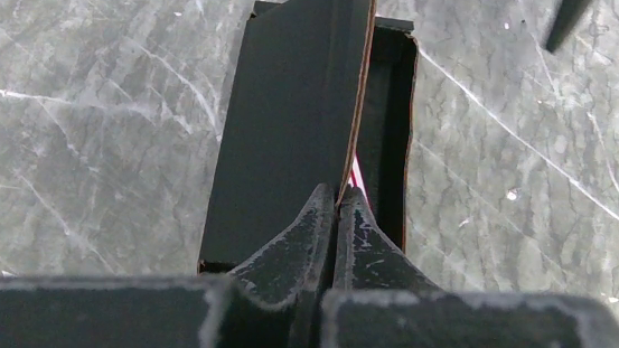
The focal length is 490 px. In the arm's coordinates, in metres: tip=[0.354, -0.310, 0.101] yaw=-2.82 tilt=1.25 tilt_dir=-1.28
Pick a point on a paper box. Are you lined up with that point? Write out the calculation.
Paper box: at (281, 125)
Going straight down, the gripper lands at: (335, 238)
Offset right in the image ≈ -0.024 m
Offset up in the image ≈ 0.033 m
Image right, in the arm's axes = (cos(yaw), sin(yaw)) = (cos(-2.82), sin(-2.82)) = (-0.949, -0.316)
Image up, in the arm's axes = (-sin(yaw), cos(yaw)) = (0.316, -0.949)
Move = offset right × image right + offset up × image up = -0.024 × (-0.949, -0.316) + 0.033 × (0.316, -0.949) = (0.033, -0.024) m
Target = tip + move = (0.354, -0.310) + (0.033, -0.024) = (0.387, -0.334) m
Length of the move = √(0.033² + (-0.024)²) = 0.041 m
Lined up (within 0.02 m)? 0.041 ≥ 0.02, so no
